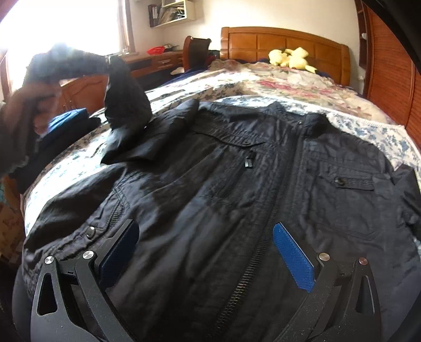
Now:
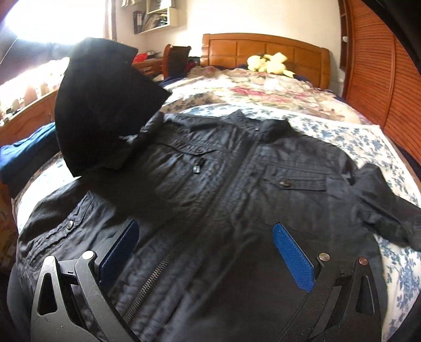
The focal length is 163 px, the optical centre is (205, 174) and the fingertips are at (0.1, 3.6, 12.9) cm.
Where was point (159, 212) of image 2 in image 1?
[216, 216]
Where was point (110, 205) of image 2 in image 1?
[150, 207]
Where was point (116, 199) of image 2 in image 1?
[156, 199]
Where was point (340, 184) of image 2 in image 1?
[385, 184]
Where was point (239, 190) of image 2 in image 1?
[299, 188]
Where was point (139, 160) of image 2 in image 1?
[175, 151]
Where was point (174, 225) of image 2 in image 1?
[240, 231]
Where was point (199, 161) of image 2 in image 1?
[249, 154]
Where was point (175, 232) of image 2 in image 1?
[246, 241]
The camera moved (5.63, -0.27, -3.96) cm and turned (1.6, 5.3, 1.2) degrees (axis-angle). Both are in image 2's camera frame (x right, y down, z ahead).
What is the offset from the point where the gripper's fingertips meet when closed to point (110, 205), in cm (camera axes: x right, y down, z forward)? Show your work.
Same point in image 1: (150, 207)
Lens distortion: too large to triangulate
Estimated depth ≈ 19.1 cm
Right of the camera ≈ -12.9 cm
Down from the camera ≈ 4.3 cm
From the fingertips = (right, down, depth) - fingertips = (-12.9, 4.3, 19.1) - (0.1, 3.6, 12.9) = (-13.0, 0.7, 6.2) cm
Between the fingers? no
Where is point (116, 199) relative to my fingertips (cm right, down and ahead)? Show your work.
Same point in image 1: (156, 199)
Lens distortion: too large to triangulate
Estimated depth ≈ 20.3 cm
Right of the camera ≈ -12.5 cm
Down from the camera ≈ 3.6 cm
From the fingertips = (right, down, depth) - fingertips = (-12.5, 3.6, 20.3) - (0.1, 3.6, 12.9) = (-12.6, 0.0, 7.4) cm
Between the fingers? no
